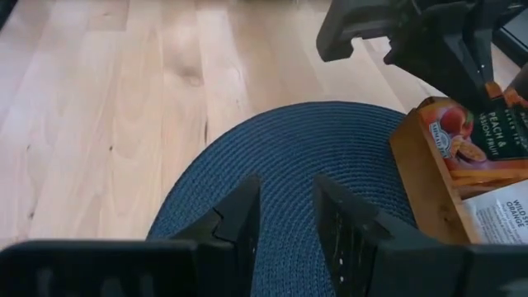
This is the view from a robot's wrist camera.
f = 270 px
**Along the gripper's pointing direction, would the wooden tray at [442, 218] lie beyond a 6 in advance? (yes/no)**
No

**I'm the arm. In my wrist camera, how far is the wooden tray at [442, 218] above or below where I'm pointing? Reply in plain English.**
2.7 in down relative to the gripper axis.

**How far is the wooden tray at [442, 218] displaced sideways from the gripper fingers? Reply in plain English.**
5.0 in right.

